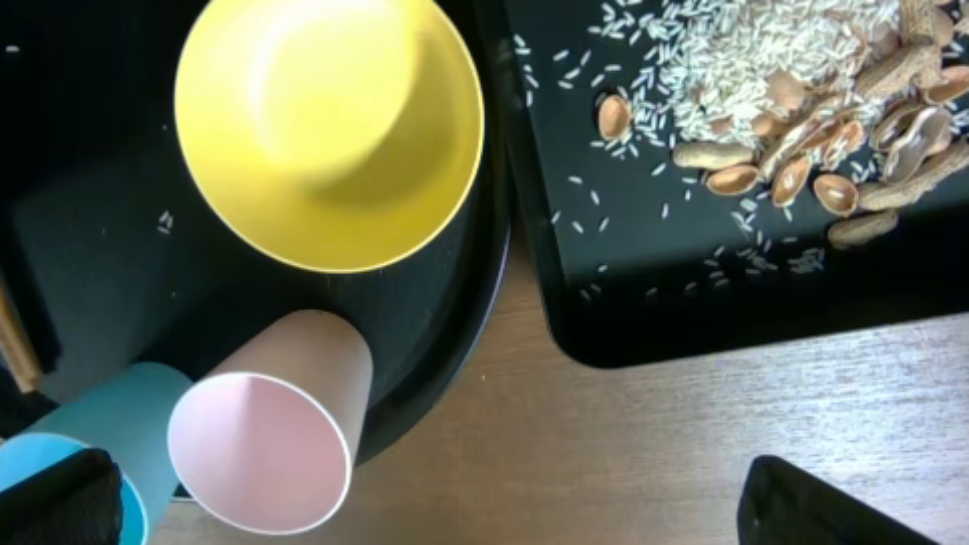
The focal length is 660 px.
How much distance separates the camera from the yellow bowl at pixel (326, 95)? A rough figure will do.
29 centimeters

Relative to where the hand is now, is the yellow bowl at pixel (326, 95) left or right?
left

